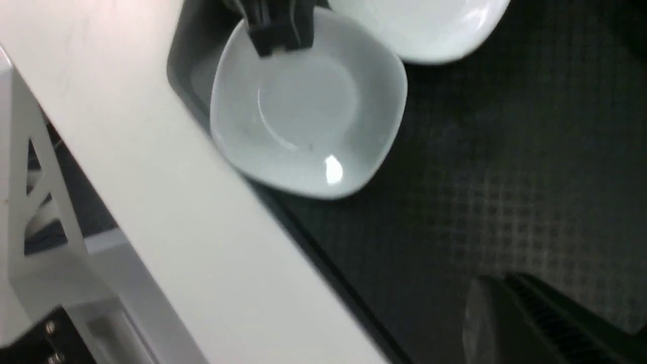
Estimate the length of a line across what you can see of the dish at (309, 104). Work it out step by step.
True span ≈ 13.3 cm
Opposite edges: (217, 69), (396, 131)
Apparent span = sqrt((396 - 217)^2 + (131 - 69)^2) = 189 px
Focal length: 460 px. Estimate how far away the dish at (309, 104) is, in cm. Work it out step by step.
Distance from the camera = focal length * true span / apparent span = 460 * 13.3 / 189 = 32.4 cm
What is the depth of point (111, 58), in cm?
39.2
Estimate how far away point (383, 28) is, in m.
0.35
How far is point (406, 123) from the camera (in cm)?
34.5
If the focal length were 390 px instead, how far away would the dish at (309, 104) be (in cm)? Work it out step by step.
Distance from the camera = focal length * true span / apparent span = 390 * 13.3 / 189 = 27.4 cm
